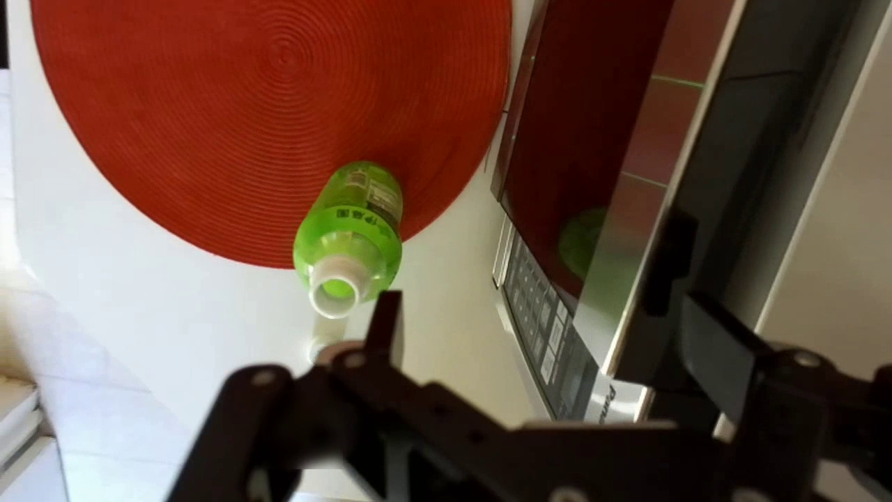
Input: The white cap located at (339, 267): how wide? Answer in a sentence.
Output: A grasp on the white cap located at (339, 267) requires a jaw opening of about 3.1 centimeters.
